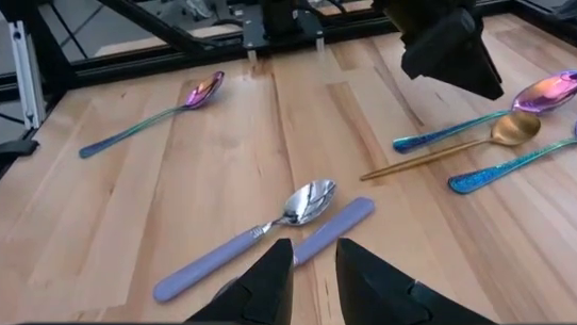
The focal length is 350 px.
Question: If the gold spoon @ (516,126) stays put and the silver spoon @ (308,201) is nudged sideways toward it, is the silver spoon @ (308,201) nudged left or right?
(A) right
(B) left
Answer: A

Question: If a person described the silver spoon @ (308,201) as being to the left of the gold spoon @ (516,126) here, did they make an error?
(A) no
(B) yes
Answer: A

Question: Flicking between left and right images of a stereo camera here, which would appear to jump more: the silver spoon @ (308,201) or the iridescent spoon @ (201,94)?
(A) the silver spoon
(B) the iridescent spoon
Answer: A

